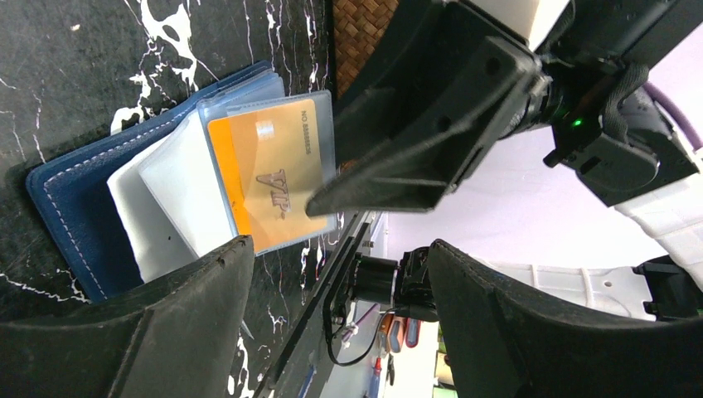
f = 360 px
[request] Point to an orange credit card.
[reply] (269, 170)
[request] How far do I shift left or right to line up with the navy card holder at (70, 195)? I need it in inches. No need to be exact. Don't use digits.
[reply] Three inches to the left.
